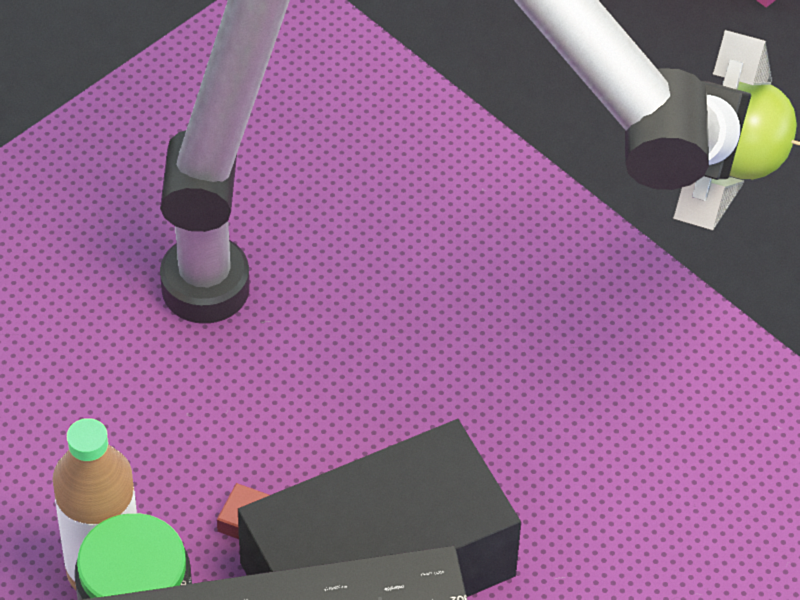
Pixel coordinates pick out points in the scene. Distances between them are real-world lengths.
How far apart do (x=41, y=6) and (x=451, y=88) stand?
4.271 feet

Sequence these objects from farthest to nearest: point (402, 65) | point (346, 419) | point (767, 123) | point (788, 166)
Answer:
1. point (788, 166)
2. point (402, 65)
3. point (346, 419)
4. point (767, 123)

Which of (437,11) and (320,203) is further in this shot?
(437,11)

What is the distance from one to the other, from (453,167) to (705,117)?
590mm

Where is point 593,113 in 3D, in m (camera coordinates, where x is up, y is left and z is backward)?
(0.245, -0.254, -3.684)

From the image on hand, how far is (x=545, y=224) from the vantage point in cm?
251.3

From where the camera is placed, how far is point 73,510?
2.17m

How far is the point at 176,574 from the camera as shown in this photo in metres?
2.14

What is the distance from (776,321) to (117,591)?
153.4cm

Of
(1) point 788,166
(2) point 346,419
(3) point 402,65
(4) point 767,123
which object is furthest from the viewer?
(1) point 788,166

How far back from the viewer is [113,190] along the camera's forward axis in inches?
99.48

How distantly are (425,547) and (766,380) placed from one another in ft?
1.25

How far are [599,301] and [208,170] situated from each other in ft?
1.27

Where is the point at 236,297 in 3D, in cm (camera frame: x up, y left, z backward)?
(0.2, 14.1, -242.7)

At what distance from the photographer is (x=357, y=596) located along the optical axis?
6.783ft

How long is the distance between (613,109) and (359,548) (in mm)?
441

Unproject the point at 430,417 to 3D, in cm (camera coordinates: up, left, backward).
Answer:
(-10.0, -2.6, -238.8)

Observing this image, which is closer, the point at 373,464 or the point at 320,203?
the point at 373,464

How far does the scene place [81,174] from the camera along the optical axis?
8.324ft

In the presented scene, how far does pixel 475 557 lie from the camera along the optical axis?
7.340 ft

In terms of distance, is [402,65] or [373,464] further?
[402,65]

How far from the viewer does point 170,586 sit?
2.13m

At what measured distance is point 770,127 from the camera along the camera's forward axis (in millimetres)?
2229
